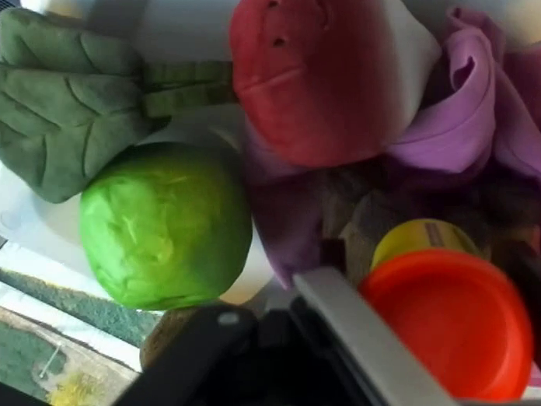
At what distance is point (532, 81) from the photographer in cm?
23.0

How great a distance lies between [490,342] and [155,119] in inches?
6.04

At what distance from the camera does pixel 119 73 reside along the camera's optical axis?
23.2cm

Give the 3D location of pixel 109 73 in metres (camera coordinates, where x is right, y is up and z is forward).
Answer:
(-0.063, 0.052, 0.233)

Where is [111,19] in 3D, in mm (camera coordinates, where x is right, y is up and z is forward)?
(-72, 84, 266)

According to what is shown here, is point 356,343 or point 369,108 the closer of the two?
point 356,343

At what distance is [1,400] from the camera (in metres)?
1.004

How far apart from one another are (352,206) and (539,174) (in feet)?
0.272

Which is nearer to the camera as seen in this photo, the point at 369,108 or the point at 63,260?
the point at 369,108

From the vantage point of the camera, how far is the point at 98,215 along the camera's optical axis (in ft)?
0.819

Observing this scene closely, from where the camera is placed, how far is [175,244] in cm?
24.2

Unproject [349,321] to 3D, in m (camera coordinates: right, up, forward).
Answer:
(0.015, -0.022, 0.107)

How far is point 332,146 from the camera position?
205 mm

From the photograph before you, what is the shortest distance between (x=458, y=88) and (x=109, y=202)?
0.151 m

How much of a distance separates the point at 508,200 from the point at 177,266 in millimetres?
149

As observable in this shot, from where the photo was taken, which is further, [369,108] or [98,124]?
[98,124]

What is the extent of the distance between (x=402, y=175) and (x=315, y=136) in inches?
2.65

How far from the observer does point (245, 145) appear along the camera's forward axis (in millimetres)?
275

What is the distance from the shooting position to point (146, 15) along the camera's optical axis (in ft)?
0.873

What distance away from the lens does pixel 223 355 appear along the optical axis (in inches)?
4.05

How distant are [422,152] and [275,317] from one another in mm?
134

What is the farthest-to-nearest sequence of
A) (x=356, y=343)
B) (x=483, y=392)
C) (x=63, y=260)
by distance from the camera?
1. (x=63, y=260)
2. (x=483, y=392)
3. (x=356, y=343)

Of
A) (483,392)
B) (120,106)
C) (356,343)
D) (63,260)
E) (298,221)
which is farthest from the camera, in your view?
(63,260)
